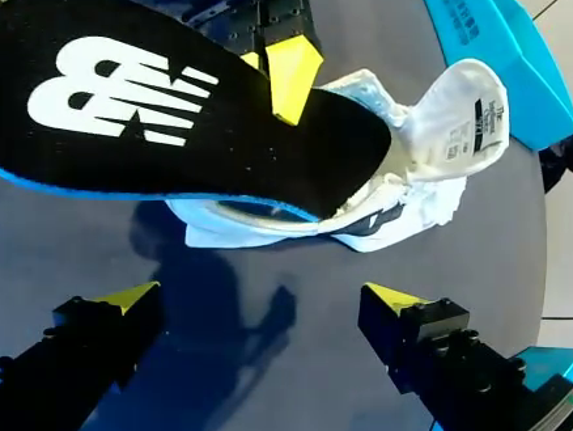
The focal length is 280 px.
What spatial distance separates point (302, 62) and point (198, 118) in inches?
2.46

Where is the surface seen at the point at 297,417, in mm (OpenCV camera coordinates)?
(16, 199, 218)

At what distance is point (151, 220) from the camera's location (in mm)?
210

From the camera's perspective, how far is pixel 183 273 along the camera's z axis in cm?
21.2

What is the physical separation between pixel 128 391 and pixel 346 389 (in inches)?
8.10

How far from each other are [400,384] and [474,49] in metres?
0.44

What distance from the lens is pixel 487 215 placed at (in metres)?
0.32

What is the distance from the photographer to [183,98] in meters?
0.07

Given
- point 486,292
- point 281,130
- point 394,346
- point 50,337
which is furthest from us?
point 486,292

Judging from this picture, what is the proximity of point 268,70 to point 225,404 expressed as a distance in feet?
0.85

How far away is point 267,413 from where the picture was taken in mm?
212

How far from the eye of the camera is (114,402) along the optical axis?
0.17 metres

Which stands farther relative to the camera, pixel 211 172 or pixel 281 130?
pixel 281 130

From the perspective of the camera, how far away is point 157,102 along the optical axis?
66mm

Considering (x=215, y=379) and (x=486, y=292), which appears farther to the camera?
(x=486, y=292)

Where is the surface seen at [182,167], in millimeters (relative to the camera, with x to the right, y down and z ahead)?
(-31, -14, 77)

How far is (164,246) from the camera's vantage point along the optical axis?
21.1 centimetres

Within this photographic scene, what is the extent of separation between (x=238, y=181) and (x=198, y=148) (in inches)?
0.80

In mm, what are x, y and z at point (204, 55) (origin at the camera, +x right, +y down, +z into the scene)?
(-26, -52, 77)

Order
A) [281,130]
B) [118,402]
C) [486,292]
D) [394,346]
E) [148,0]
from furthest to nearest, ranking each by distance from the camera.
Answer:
[486,292], [148,0], [118,402], [281,130], [394,346]

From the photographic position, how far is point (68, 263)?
7.20 inches

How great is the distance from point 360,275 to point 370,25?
0.34 m

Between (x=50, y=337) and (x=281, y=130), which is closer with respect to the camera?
(x=50, y=337)
